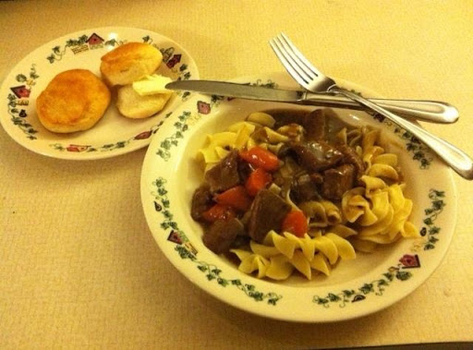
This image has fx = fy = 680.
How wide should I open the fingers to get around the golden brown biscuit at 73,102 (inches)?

2.5 inches

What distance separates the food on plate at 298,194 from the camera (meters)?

0.491 meters

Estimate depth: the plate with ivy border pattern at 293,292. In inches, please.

16.8 inches

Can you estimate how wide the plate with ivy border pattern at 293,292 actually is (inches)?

8.2 inches

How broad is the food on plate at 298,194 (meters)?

0.157 meters

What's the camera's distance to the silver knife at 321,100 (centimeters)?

53.2 centimeters

